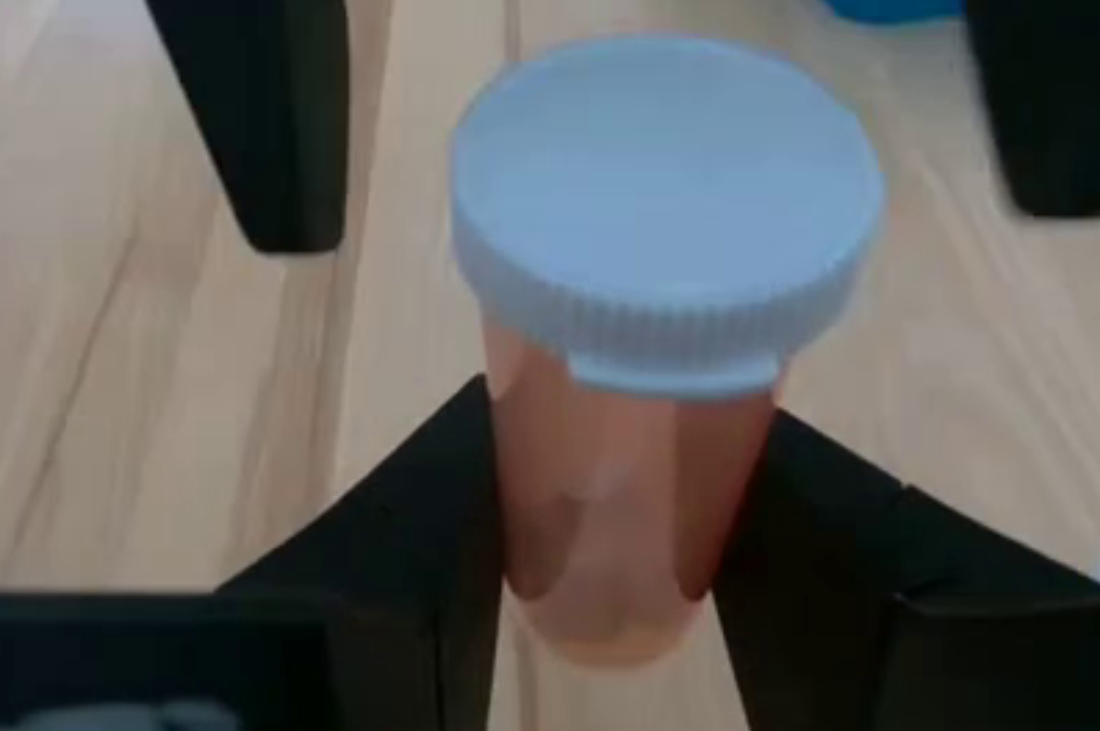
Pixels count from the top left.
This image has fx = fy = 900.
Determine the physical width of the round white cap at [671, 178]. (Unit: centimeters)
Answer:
2.5 centimeters.
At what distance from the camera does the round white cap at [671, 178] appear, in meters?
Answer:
0.054 meters.
